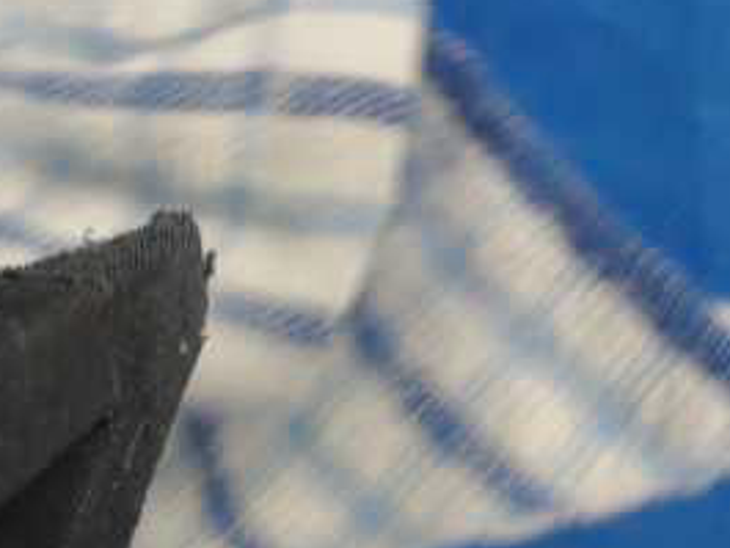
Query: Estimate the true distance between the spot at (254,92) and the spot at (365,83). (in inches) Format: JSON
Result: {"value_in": 0.6}
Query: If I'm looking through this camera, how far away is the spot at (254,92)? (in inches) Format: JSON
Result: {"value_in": 8.8}
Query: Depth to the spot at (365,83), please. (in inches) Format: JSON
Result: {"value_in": 8.8}
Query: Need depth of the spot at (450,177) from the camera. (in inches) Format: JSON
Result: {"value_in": 8.7}
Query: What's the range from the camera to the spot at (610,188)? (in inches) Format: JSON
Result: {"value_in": 8.8}
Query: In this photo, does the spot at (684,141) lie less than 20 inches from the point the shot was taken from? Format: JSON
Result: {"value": true}
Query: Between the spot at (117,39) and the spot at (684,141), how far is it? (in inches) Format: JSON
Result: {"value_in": 2.9}
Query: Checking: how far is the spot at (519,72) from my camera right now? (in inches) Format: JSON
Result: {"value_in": 8.9}
